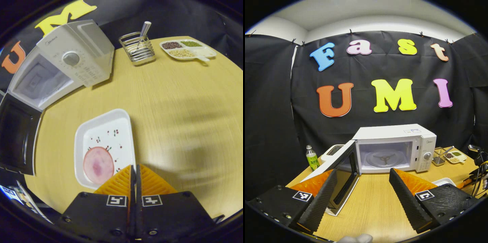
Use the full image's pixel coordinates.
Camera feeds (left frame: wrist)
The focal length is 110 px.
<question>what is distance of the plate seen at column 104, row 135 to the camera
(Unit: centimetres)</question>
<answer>Depth: 21 centimetres.</answer>
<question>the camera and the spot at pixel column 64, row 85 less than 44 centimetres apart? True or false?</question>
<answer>true</answer>
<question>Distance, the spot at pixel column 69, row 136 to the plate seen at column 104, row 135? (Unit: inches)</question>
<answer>Roughly 5 inches in a straight line.</answer>
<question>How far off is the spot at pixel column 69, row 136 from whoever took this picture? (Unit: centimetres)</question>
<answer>Somewhere near 26 centimetres.</answer>
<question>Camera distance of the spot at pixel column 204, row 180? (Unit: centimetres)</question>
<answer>10 centimetres, roughly.</answer>
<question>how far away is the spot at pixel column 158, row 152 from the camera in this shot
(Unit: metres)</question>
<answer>0.16 metres.</answer>
